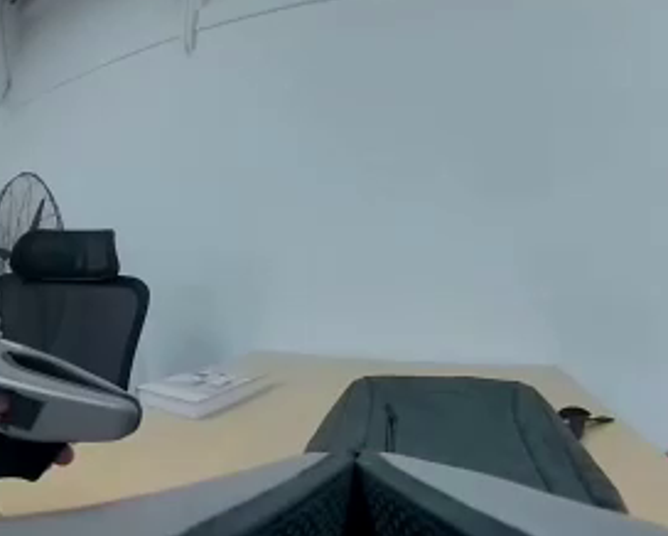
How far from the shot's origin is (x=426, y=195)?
1102 mm

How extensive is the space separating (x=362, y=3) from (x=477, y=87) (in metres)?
0.543

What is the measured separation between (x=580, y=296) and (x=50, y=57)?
2.879m

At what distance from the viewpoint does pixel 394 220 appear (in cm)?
113.3

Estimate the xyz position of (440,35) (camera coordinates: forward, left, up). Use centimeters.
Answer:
(109.4, -34.9, 78.0)

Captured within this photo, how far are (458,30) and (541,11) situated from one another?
0.298 metres

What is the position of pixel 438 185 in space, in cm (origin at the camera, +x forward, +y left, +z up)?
(109.0, -31.7, 25.3)

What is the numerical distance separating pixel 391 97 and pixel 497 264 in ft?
2.077

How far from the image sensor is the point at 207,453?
1.615 ft

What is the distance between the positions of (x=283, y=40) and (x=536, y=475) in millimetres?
1494

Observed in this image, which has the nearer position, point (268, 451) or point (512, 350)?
point (268, 451)

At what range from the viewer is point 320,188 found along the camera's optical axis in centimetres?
121.1

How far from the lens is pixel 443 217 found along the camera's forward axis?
3.559ft

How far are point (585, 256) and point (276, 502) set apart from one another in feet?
3.761

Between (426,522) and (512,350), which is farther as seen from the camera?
(512,350)

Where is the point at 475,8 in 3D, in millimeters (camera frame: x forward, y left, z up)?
(1057, -468, 883)

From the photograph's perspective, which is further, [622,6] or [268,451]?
[622,6]

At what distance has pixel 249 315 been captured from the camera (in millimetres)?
1287

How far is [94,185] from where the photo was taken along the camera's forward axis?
1.561 meters

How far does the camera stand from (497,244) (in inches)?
40.59

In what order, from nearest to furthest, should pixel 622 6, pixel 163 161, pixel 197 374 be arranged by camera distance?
1. pixel 197 374
2. pixel 622 6
3. pixel 163 161

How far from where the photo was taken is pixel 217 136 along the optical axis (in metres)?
1.347

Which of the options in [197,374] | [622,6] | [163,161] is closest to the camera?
[197,374]
